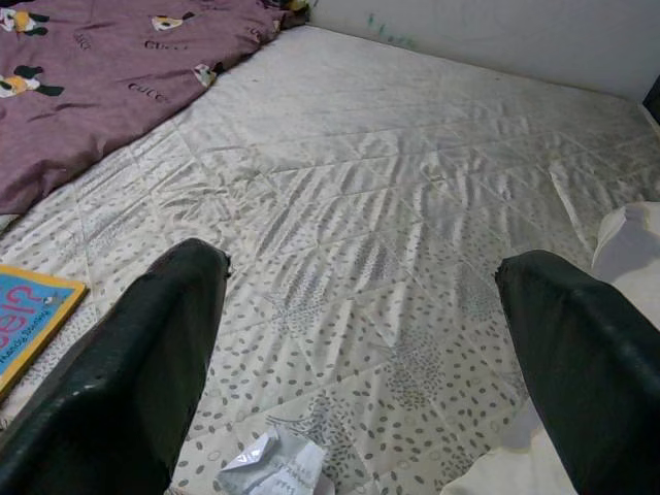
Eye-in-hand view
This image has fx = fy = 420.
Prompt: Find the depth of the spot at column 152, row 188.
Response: ~67.0 cm

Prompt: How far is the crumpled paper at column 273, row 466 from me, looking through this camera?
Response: ~37.6 cm

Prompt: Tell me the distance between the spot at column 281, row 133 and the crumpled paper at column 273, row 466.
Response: ~63.3 cm

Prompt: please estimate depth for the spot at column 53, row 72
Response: ~87.1 cm

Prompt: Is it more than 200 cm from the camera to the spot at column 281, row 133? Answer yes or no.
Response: no

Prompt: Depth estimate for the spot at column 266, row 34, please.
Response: ~119.9 cm

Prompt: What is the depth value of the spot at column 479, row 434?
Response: ~44.3 cm

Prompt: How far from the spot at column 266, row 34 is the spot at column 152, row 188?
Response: ~74.4 cm

